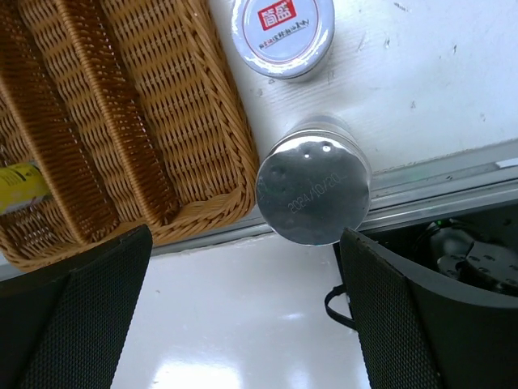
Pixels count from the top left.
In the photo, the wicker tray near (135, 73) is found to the left of the gripper.
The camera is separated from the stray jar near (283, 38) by 18.0 cm.
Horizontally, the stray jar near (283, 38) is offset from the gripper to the right.
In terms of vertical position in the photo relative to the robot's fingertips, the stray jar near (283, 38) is further up.
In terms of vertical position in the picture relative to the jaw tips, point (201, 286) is further down.
